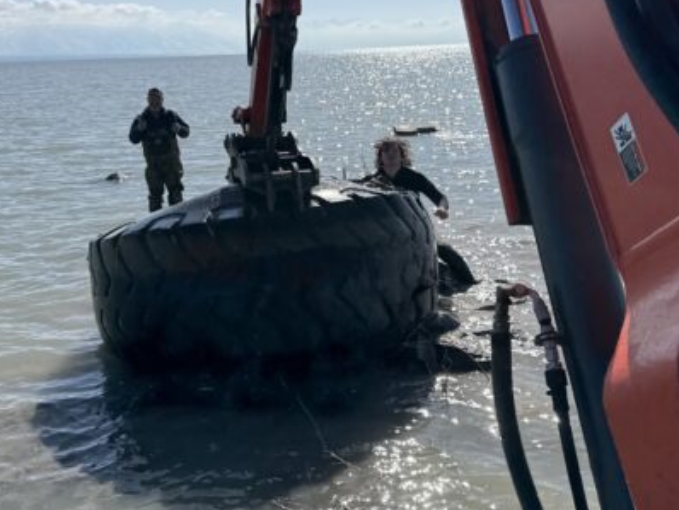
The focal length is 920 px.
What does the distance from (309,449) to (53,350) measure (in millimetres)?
2822

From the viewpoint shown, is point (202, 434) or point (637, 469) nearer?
point (637, 469)

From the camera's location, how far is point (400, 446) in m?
4.80

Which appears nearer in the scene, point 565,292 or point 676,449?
point 676,449

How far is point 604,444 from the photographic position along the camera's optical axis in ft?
6.42

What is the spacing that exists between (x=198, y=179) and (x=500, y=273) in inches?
309

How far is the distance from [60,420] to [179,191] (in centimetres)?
532

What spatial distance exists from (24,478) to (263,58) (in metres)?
2.89

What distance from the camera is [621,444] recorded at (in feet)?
5.43

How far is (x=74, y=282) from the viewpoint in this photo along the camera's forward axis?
8854 mm

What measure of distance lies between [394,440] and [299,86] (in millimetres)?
52247

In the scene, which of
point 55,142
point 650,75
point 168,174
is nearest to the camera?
point 650,75

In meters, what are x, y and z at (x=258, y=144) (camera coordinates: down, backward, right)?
(-0.73, -6.01, -0.54)

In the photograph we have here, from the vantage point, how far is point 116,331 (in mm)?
5526

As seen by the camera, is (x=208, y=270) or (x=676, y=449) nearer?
(x=676, y=449)

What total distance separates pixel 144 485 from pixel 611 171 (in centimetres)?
337

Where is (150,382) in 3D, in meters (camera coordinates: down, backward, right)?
(0.80, -5.70, -1.18)

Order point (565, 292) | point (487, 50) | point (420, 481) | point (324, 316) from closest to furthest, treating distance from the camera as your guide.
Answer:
point (565, 292)
point (487, 50)
point (420, 481)
point (324, 316)

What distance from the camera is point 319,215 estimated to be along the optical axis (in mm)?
5257

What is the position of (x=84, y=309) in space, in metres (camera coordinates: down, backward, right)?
(0.47, -7.87, -2.21)

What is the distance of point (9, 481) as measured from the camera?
4656 millimetres

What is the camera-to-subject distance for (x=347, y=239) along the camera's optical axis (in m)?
5.24

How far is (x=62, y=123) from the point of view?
93.7ft
